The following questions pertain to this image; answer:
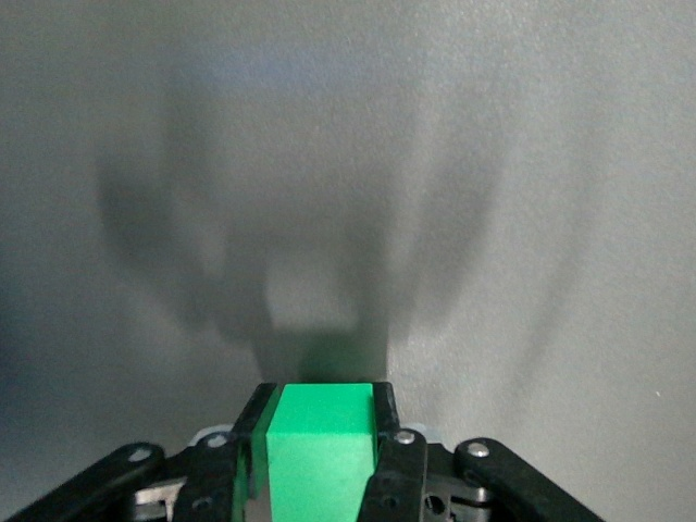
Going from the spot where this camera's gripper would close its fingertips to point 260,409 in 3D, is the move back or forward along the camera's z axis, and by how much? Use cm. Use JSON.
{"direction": "back", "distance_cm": 2.6}

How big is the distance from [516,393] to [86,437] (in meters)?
0.19

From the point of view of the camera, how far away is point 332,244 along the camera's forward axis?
15.6 centimetres

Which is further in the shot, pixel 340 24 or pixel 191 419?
pixel 191 419

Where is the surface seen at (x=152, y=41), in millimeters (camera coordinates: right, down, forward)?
(-66, -74, 138)

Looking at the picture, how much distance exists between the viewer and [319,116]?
0.469ft

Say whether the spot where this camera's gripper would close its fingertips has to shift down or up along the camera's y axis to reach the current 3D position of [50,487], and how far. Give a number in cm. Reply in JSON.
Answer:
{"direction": "down", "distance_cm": 4.1}

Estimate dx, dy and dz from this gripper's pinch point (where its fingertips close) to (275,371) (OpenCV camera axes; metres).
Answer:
(-0.021, -0.019, 0.008)

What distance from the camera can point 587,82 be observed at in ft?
0.45

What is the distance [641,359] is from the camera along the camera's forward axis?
163 millimetres

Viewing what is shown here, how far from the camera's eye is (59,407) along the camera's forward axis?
183 millimetres

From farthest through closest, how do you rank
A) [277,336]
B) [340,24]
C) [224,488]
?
1. [277,336]
2. [340,24]
3. [224,488]

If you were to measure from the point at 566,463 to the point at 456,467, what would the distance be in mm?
97

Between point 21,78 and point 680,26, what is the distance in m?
0.21

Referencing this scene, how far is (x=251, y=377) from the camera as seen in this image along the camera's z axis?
0.570ft

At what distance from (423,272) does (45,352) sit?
0.16m

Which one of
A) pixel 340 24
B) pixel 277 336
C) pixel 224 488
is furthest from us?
pixel 277 336

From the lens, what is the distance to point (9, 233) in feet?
0.53

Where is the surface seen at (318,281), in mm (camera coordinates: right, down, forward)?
(-13, 6, 160)

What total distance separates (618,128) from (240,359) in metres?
0.16

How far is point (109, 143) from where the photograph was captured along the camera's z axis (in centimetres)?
14.9

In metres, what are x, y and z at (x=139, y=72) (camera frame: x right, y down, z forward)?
(-0.072, -0.065, 0.141)

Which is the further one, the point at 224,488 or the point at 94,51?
the point at 94,51

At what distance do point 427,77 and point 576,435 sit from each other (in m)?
0.15

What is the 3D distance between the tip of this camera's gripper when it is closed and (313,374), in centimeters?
2.0

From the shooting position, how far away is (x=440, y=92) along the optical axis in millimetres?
139

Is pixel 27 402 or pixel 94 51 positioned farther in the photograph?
pixel 27 402
